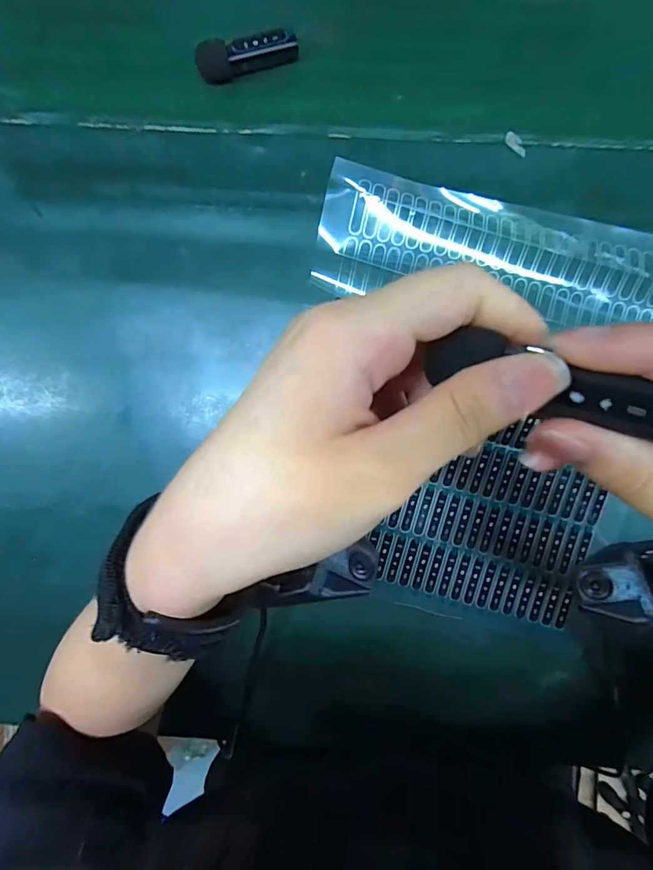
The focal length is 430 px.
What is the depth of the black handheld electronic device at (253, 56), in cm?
26.9
